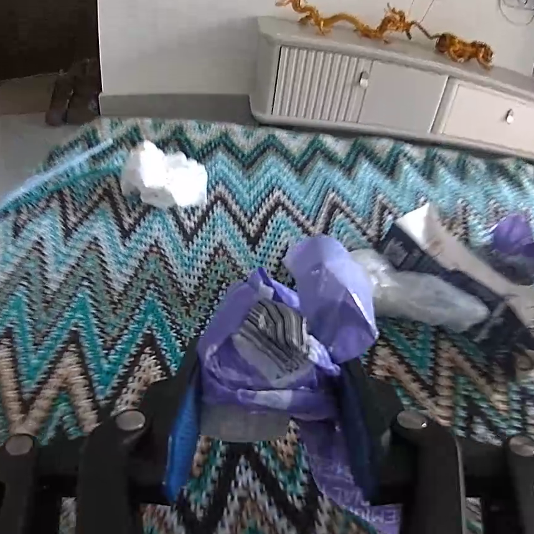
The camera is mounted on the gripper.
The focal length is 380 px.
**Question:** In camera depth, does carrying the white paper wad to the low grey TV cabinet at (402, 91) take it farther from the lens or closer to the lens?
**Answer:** Farther

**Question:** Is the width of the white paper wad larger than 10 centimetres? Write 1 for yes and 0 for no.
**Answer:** 0

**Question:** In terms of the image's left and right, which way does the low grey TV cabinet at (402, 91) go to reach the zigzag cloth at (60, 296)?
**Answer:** Left

